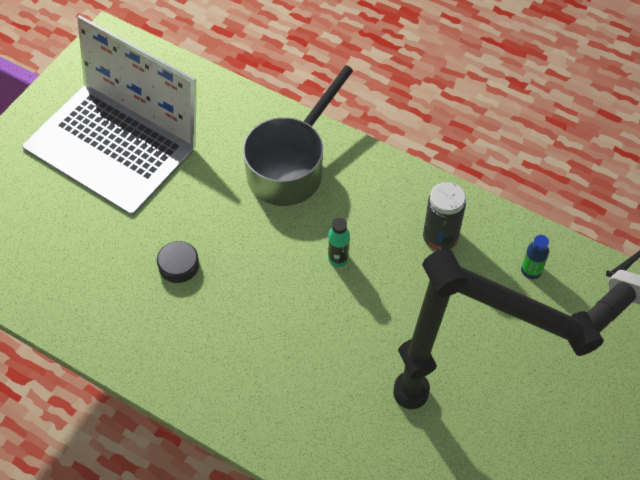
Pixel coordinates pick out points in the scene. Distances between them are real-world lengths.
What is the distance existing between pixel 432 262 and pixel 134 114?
1000 mm

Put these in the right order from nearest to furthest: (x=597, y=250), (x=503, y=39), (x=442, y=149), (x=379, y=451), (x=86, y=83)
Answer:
(x=379, y=451)
(x=597, y=250)
(x=86, y=83)
(x=442, y=149)
(x=503, y=39)

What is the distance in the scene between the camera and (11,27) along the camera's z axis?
3665 millimetres

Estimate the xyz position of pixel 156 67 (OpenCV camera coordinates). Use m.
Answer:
(-0.346, -0.365, 2.177)

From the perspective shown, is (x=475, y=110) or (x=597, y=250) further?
(x=475, y=110)

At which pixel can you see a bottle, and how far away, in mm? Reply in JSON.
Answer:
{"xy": [338, 243], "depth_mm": 2055}

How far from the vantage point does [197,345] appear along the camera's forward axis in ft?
6.684

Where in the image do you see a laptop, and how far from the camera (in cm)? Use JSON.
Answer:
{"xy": [120, 122], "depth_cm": 232.0}

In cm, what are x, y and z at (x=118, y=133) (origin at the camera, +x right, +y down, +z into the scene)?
(-45.1, -23.8, 230.2)

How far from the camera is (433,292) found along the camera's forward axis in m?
1.628

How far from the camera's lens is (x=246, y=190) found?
2235mm

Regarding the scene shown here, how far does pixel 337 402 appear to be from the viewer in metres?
1.973

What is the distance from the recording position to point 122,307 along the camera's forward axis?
2082mm

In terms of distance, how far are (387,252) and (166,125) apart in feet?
1.882

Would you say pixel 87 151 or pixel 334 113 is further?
pixel 334 113

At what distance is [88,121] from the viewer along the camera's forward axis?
232.0 centimetres

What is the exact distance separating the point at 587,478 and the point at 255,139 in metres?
0.973

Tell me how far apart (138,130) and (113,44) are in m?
0.202

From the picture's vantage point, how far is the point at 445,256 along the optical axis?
5.228 ft
